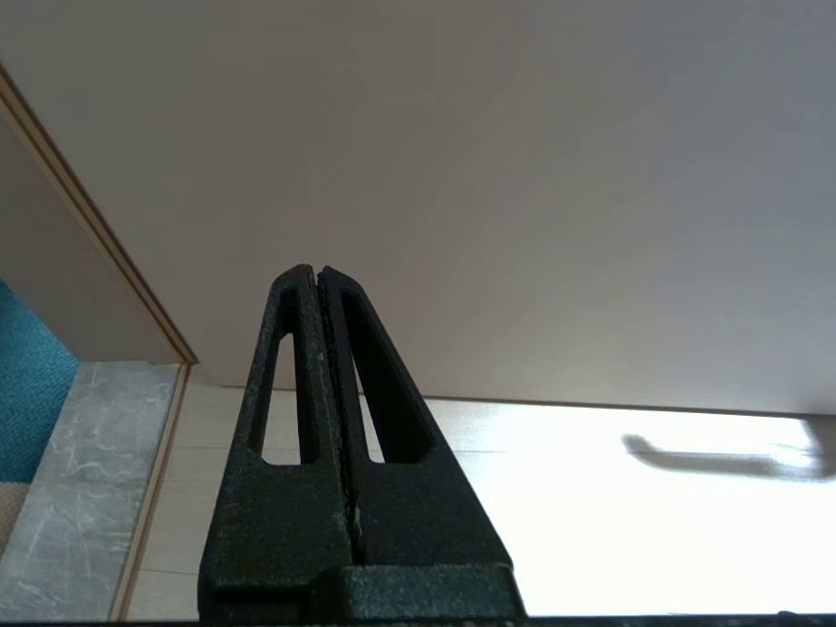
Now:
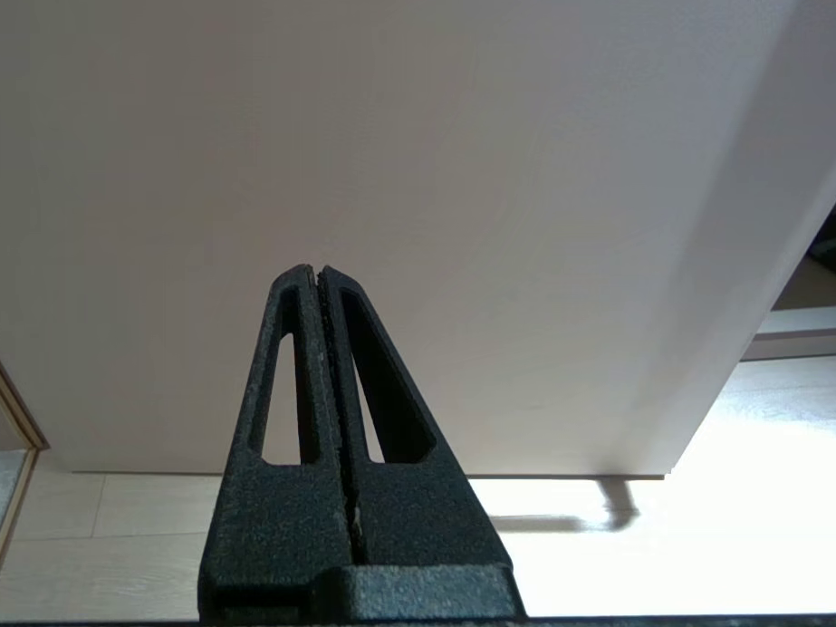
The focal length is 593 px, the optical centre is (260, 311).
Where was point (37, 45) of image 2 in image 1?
out of view
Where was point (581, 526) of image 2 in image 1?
[776, 471]
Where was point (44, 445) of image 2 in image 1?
[195, 360]
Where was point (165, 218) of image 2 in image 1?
[302, 150]
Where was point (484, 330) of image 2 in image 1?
[672, 257]
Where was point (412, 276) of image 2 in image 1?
[585, 200]
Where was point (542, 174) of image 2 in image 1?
[778, 69]
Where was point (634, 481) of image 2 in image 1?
out of view
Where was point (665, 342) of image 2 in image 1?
out of view
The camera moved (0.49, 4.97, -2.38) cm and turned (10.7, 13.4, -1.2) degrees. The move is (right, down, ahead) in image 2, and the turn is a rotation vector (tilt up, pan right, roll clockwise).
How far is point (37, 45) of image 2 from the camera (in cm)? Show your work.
In image 1: out of view, so can't triangulate
Estimated depth ≈ 52.2 cm
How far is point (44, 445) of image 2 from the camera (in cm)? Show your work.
In image 1: (195, 360)
Lens distortion: small
With the camera's turn undone = (195, 360) rotated by (-10.7, -13.4, 1.2) degrees = (40, 478)
Shift in y = 478 - 445 = 33 px
Pixels from centre = 478 - 311 = 167 px
Depth = (focal length · move down - pixels from centre · move ahead) / shift = (593 · 4.97 - 167 · (-2.38)) / 33 = (2947.21 - (-397.46)) / 33 = 3344.67 / 33 = 101.4 cm
